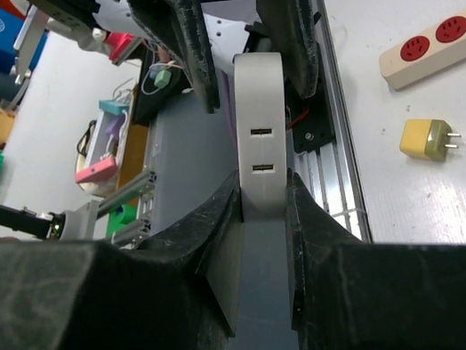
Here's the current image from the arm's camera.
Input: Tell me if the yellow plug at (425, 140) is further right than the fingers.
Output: yes
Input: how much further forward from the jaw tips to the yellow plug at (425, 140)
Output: In the gripper's forward direction, the gap from the tips to the yellow plug at (425, 140) measures 15.8 cm.
